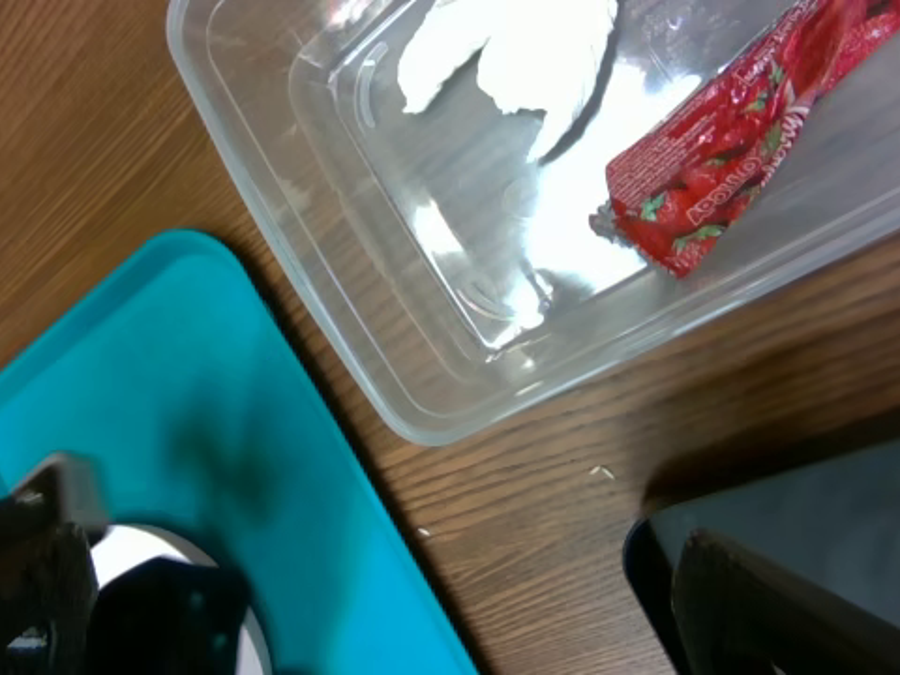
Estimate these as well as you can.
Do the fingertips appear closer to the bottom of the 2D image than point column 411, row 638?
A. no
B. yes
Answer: A.
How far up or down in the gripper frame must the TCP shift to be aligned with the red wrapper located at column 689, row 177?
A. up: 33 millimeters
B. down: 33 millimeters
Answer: A.
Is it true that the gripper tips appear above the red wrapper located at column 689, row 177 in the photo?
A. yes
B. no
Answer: B.
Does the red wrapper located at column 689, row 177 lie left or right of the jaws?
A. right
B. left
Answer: A.
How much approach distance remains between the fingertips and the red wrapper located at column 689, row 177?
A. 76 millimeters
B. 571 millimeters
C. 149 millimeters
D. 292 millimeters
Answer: C.
